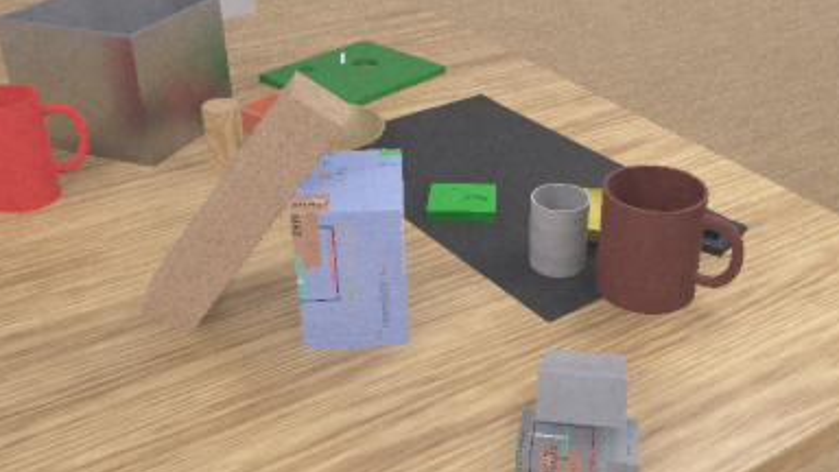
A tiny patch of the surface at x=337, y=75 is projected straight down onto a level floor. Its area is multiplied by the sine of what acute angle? 90°
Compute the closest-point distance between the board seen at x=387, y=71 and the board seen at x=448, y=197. 0.236 metres
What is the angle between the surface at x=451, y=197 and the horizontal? 1°
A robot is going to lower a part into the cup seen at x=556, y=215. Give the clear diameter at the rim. 0.048 metres
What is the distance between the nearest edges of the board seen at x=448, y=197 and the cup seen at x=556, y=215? 0.068 metres
